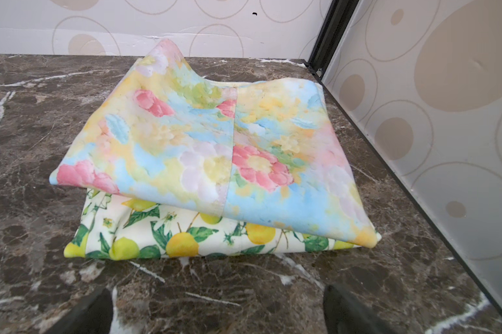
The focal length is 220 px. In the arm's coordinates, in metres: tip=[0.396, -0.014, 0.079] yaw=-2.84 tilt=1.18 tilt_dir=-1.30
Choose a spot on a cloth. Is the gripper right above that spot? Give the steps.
Cloth: pixel (234, 152)
Spot straight below the gripper: (208, 324)
Error right in the image ≈ 0.015 m
Error up in the image ≈ 0.095 m
Image right, in the arm's axes = (cos(yaw), sin(yaw)) = (cos(-2.84), sin(-2.84)) = (-0.955, -0.297)
Image up, in the arm's axes = (-sin(yaw), cos(yaw)) = (0.297, -0.955)
Move = error right · image right + error up · image up = 0.015 · (-0.955, -0.297) + 0.095 · (0.297, -0.955) = (0.014, -0.095) m
Goal = tip + move = (0.396, -0.014) + (0.014, -0.095) = (0.410, -0.109) m
Distance to move = √(0.014² + (-0.095)²) = 0.096 m
Lined up (within 0.02 m)? 0.096 ≥ 0.02, so no
